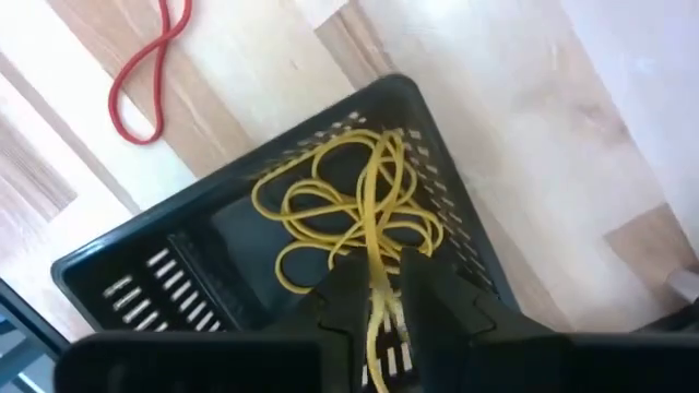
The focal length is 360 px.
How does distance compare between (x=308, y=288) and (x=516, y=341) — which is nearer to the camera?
(x=516, y=341)

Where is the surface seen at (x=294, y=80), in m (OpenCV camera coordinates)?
(-0.026, -0.054, 0.161)

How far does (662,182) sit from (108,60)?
0.26 m

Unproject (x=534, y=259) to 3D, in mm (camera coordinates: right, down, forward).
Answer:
(92, 30, 177)

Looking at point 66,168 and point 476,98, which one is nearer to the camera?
point 476,98

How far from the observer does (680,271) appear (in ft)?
0.57

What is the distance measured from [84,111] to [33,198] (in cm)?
6.1

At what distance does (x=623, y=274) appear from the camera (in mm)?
176

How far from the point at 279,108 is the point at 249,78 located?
19 mm

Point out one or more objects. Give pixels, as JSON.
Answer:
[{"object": "red band", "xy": [147, 75]}, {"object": "yellow bands", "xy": [380, 277]}]

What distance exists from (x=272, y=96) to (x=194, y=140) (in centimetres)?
4.5

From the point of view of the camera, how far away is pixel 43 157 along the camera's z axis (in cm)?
18.3

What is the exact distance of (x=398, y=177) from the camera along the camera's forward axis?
0.522ft

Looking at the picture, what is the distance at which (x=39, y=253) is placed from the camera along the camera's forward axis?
201 millimetres

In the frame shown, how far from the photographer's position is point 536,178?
0.542ft

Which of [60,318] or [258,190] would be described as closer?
[258,190]

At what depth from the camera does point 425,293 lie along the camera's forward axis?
3.14 inches

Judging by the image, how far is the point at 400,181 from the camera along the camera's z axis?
160mm
